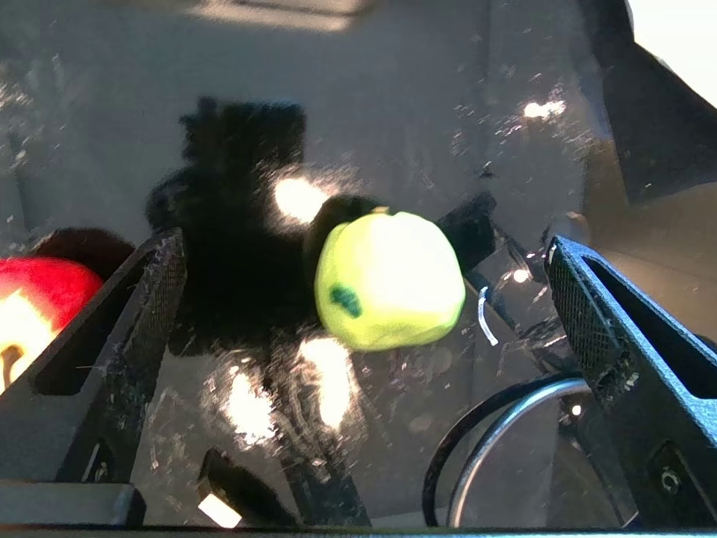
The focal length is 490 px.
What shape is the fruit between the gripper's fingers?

Roughly round

Give the depth of the point at (x=553, y=58) relative to the camera. (Unit: cm) Roughly is fine.

Approximately 13 cm

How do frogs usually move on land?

Frogs usually move on land by hopping.

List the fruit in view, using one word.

Apples

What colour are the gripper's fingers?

The gripper's fingers are black.

Along the viewing direction, how far away is the point at (x=321, y=379)? (Unit: cm) Roughly is fine.

Approximately 14 cm

Is the point at (x=572, y=466) set back farther from the camera than the point at (x=165, y=249)?

Yes

Find the depth of the green apple at (x=389, y=279). (Unit: cm) Roughly is fine.

Approximately 10 cm

